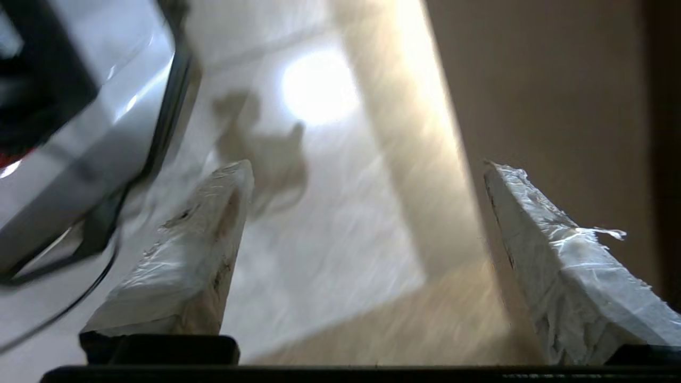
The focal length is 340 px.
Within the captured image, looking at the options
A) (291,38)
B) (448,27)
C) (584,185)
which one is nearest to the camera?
(584,185)

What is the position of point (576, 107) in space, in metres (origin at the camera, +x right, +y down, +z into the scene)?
(0.172, -0.061, 0.249)

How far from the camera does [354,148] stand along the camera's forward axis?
0.641 m

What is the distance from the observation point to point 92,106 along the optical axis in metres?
0.357

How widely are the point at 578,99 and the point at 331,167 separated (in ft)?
1.450

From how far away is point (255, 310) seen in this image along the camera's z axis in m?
0.698

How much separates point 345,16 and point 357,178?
286 millimetres

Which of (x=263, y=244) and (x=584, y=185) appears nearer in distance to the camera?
(x=584, y=185)

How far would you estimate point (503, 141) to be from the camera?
1.168 feet

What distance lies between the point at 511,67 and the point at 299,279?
540 millimetres

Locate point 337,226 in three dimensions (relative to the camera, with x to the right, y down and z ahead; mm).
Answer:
(-12, 71, 674)

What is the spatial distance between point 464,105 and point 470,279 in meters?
0.461

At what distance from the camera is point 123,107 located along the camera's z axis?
36.1cm

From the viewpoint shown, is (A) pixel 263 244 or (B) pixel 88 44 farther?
(A) pixel 263 244

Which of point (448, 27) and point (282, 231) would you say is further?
point (282, 231)

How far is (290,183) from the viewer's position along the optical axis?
2.089ft

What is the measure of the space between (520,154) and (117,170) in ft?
1.458

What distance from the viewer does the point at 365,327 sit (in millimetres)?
715

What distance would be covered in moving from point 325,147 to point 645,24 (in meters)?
0.488

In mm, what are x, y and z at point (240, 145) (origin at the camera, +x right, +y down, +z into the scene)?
(-182, -81, 605)

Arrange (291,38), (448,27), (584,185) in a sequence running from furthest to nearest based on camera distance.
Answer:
1. (291,38)
2. (448,27)
3. (584,185)

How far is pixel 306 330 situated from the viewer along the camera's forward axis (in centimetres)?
72.7

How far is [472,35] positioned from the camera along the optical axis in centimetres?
33.6
